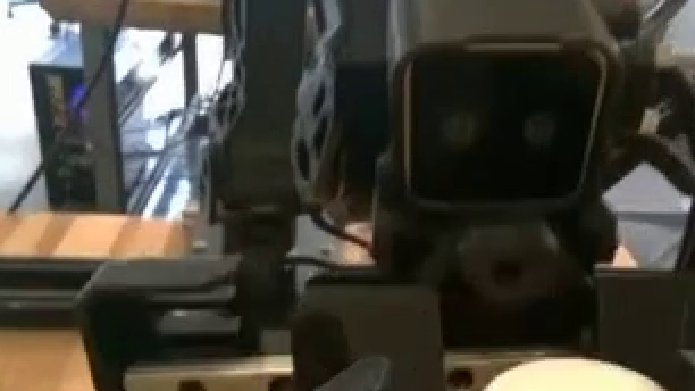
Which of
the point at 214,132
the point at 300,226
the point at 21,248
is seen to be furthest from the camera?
the point at 21,248

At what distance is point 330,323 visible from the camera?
0.144m

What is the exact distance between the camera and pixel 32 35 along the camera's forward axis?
4.184m

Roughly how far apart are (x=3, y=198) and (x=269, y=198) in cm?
232.0

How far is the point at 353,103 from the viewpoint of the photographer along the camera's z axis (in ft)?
0.924

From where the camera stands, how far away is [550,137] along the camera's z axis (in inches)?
6.34

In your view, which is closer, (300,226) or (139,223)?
(300,226)

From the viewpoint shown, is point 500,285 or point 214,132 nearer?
point 500,285

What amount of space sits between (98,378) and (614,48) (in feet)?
0.429

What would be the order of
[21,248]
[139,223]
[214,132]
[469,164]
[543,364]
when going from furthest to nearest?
[139,223] > [21,248] > [214,132] > [469,164] > [543,364]

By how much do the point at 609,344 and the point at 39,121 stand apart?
2523 millimetres

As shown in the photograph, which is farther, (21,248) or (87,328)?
(21,248)

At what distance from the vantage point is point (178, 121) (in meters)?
2.842

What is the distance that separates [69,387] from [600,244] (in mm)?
430

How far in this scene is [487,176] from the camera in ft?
0.545

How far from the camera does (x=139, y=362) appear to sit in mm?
169

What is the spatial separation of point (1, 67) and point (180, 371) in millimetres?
4017

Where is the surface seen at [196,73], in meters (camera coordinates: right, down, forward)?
(-0.569, -0.465, 3.035)

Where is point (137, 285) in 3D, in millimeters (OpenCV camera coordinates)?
(-43, 19, 160)

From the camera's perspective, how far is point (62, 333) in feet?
1.848

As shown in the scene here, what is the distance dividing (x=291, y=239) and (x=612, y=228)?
15.78 inches

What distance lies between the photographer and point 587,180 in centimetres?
16.8

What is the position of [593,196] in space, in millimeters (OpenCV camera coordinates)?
(59, 0, 171)
